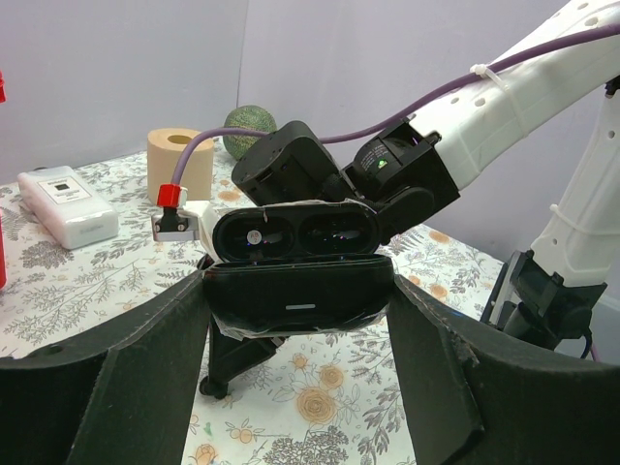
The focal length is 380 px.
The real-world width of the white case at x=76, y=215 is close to 8 cm.
